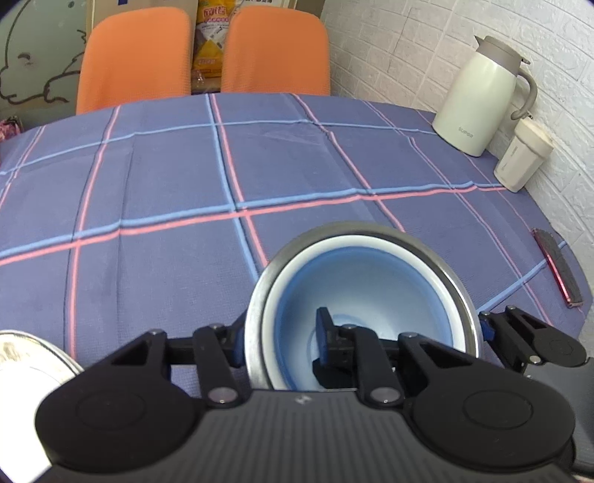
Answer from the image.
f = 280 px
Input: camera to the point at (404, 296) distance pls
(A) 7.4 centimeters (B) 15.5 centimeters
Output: (B)
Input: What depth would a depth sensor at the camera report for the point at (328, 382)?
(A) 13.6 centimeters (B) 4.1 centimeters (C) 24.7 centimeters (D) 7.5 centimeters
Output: (A)
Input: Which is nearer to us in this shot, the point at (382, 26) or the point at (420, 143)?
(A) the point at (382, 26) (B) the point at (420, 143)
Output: (B)
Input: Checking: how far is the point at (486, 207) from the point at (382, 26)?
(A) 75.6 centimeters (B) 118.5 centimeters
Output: (A)
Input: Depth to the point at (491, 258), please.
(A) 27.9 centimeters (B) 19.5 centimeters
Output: (A)
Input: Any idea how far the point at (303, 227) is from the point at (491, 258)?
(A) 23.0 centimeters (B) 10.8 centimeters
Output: (A)
